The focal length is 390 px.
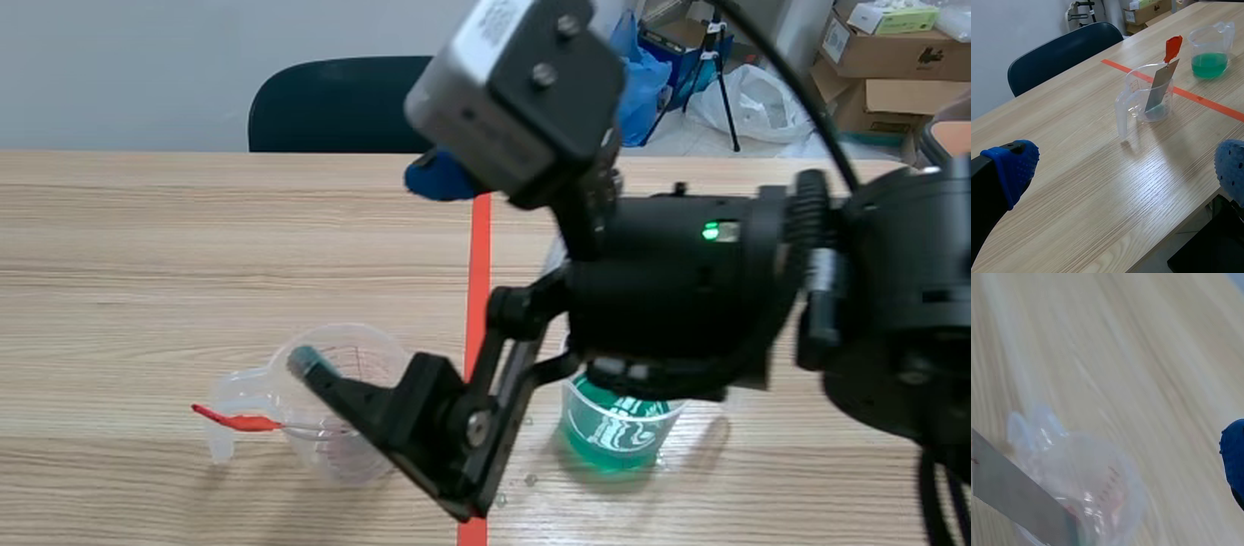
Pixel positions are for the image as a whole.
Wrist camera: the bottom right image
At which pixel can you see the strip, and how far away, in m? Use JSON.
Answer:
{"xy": [1017, 495], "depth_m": 0.252}

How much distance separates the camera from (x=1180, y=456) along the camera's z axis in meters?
0.40

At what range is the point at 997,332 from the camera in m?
0.46

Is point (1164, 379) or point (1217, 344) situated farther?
point (1217, 344)

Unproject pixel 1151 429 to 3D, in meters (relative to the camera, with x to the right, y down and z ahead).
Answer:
(0.046, 0.021, 0.418)

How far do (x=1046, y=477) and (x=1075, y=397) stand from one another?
110 mm

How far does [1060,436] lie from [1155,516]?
0.422ft

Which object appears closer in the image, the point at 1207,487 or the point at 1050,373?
the point at 1207,487

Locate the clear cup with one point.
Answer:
[1107, 504]

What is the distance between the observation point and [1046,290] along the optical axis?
52.9 cm

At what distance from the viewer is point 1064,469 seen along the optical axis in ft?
1.08

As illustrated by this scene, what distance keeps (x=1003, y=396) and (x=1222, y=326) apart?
13.07 inches

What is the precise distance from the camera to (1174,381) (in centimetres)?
47.3

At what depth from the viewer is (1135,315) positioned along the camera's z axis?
0.54 metres

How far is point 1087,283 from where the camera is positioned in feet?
1.83

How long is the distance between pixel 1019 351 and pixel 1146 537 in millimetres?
248

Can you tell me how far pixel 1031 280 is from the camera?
0.54 m

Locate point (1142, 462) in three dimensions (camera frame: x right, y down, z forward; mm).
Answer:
(34, 53, 390)

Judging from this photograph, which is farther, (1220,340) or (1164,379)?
(1220,340)
